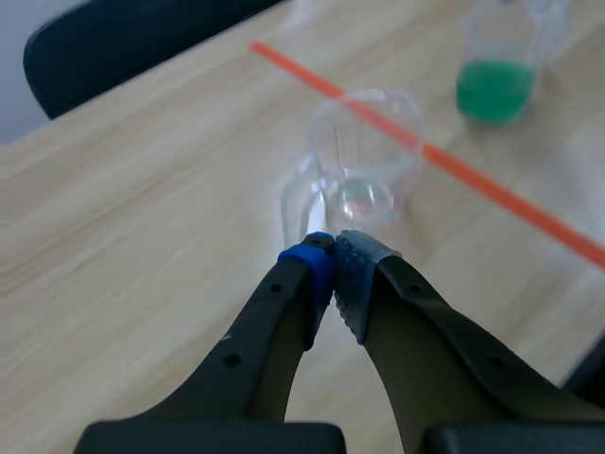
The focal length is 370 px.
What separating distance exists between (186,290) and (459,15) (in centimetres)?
52.7

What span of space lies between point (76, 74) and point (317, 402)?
20.83 inches

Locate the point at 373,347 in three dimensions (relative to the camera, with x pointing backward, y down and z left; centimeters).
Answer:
(-9.4, 2.9, -1.7)

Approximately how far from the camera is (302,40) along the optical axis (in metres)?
0.532

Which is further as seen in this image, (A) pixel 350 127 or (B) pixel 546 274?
(A) pixel 350 127

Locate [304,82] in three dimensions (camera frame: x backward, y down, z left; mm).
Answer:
(-474, -194, 1)

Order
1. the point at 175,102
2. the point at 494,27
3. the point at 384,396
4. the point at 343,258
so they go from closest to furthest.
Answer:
the point at 343,258 < the point at 384,396 < the point at 494,27 < the point at 175,102

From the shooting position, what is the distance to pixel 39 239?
37.3 cm

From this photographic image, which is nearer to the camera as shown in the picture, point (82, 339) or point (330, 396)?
point (330, 396)

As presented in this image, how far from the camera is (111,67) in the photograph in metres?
0.527

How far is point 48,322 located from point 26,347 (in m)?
0.024

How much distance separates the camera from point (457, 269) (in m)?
0.306

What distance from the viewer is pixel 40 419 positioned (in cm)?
27.4

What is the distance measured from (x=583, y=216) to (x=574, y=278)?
0.218 feet

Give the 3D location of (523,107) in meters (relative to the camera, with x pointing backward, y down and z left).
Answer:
(-0.404, -0.140, -0.239)

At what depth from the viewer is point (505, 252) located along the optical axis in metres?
0.310

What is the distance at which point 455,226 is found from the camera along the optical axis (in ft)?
1.078

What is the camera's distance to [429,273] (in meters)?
0.306

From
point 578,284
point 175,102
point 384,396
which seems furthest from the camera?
point 175,102

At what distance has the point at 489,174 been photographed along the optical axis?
0.357 metres

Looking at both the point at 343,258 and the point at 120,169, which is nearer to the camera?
the point at 343,258

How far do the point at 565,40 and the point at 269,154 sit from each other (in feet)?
1.327

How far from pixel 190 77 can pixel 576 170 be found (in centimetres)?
47.3
